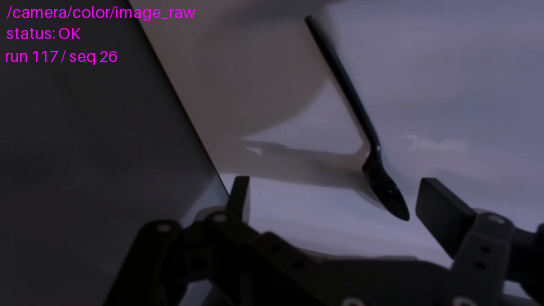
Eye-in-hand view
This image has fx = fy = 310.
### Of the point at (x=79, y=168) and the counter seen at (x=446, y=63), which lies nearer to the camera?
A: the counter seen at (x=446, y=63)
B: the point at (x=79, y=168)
A

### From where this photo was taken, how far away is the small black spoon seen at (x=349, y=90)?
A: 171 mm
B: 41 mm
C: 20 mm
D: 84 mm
A

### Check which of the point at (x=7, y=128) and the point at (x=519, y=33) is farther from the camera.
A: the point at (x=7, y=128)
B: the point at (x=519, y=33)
A

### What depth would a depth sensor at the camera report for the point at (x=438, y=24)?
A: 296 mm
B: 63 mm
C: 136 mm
C

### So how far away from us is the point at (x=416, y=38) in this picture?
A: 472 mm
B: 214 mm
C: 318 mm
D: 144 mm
D

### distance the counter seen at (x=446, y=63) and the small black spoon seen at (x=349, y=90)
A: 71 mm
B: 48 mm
B

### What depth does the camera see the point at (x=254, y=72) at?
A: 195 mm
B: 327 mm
A

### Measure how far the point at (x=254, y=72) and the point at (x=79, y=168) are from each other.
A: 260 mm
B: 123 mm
B

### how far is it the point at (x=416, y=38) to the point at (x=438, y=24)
11 mm.

